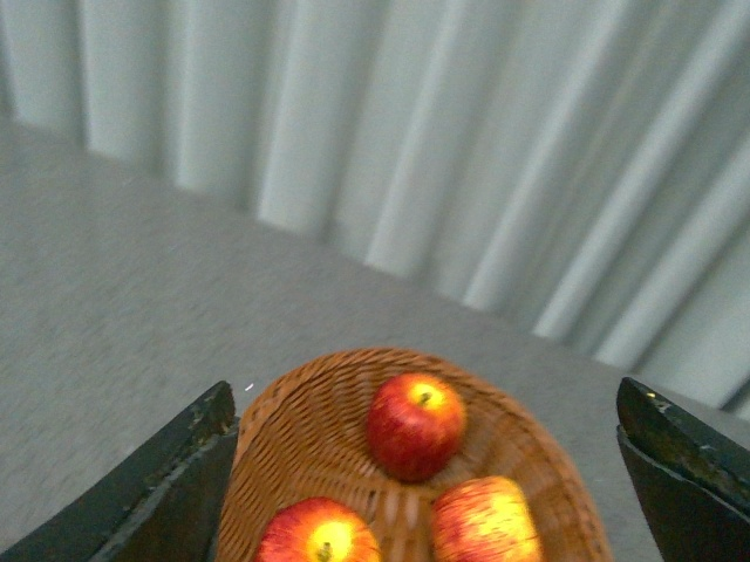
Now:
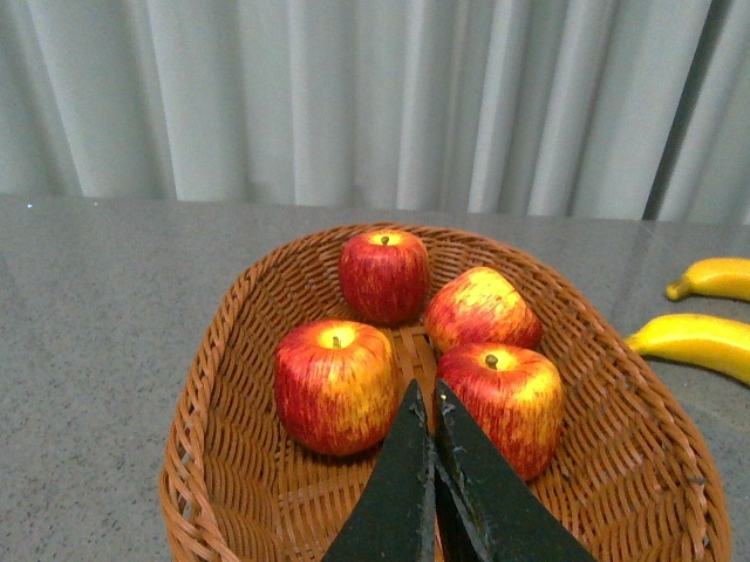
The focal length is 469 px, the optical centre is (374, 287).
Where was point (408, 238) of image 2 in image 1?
[449, 402]
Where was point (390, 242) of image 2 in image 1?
[429, 405]
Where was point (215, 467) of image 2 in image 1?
out of view
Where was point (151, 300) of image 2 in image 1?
[190, 345]
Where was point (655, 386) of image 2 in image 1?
out of view
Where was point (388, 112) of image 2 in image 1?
[487, 209]
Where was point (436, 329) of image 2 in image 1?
[436, 538]
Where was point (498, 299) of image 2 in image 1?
[512, 543]
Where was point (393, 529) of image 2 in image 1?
on the gripper
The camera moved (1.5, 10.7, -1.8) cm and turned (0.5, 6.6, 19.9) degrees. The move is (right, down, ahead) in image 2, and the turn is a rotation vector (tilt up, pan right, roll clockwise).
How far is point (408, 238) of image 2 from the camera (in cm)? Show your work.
In image 1: (449, 402)
Lens distortion: small
Corrected for the turn = (449, 402) rotated by (-0.5, -6.6, -19.9) degrees = (430, 382)
Disparity in y = 382 - 238 = 144 px
Pixels from centre = 382 - 287 = 95 px
Depth = (focal length * move down - pixels from centre * move ahead) / disparity = (469 * 10.7 - 95 * (-1.8)) / 144 = (5018.3 - (-171)) / 144 = 5189.3 / 144 = 36.0 cm
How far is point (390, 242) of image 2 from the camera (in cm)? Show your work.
In image 1: (429, 405)
Lens distortion: small
Corrected for the turn = (429, 405) rotated by (-0.5, -6.6, -19.9) degrees = (413, 392)
Disparity in y = 392 - 242 = 150 px
Pixels from centre = 392 - 287 = 105 px
Depth = (focal length * move down - pixels from centre * move ahead) / disparity = (469 * 10.7 - 105 * (-1.8)) / 150 = (5018.3 - (-189)) / 150 = 5207.3 / 150 = 34.7 cm
